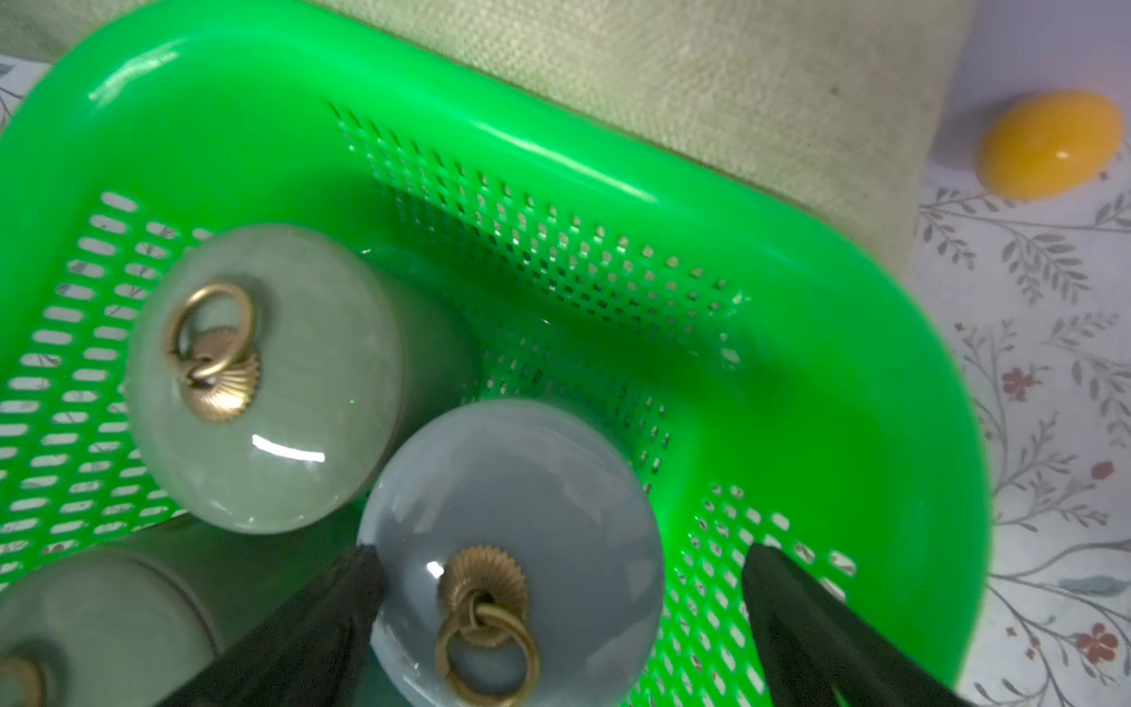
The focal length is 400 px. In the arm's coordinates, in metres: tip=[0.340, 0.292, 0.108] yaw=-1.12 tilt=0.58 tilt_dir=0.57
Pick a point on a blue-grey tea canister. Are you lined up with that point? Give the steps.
Blue-grey tea canister: at (519, 490)
Going straight down, the gripper lands at: (563, 571)
Error right in the image ≈ -0.011 m
Error up in the image ≈ 0.019 m
Image right, in the arm's axes = (cos(yaw), sin(yaw)) = (cos(-1.12), sin(-1.12)) = (0.436, -0.900)
Image up, in the arm's axes = (-sin(yaw), cos(yaw)) = (0.900, 0.436)
Move = error right × image right + error up × image up = -0.011 × (0.436, -0.900) + 0.019 × (0.900, 0.436) = (0.012, 0.018) m
Target = tip + move = (0.340, 0.292) + (0.012, 0.018) = (0.352, 0.310) m
Length of the move = √(0.012² + 0.018²) = 0.022 m
Lined up (within 0.02 m)? 0.022 ≥ 0.02, so no
